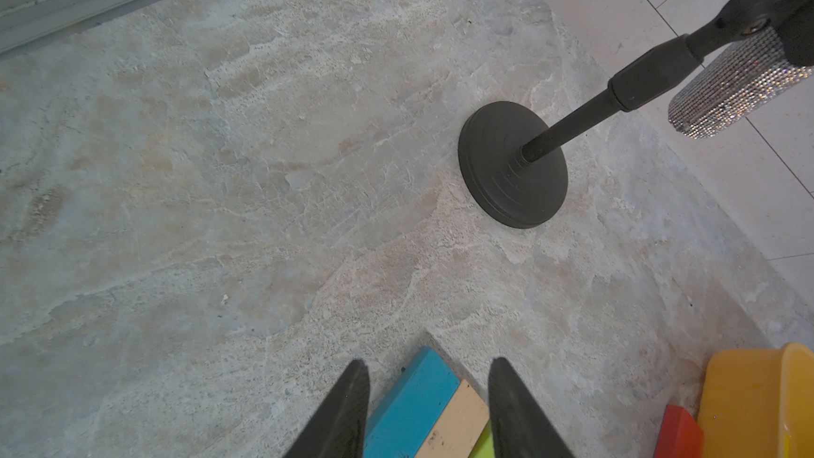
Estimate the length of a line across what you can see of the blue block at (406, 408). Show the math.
Actual size: about 3.2 cm
Edges: (386, 395), (433, 426)
Size in the image = sqrt((433 - 386)^2 + (426 - 395)^2) = 56 px
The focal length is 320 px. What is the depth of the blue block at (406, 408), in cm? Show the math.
Distance from the camera = focal length * actual size / size in the image = 320 * 3.2 / 56 = 18.3 cm
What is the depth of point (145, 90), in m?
0.19
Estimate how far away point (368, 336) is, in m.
0.20
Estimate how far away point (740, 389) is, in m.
0.28
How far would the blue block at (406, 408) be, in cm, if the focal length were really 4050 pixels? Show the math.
Distance from the camera = focal length * actual size / size in the image = 4050 * 3.2 / 56 = 231.4 cm
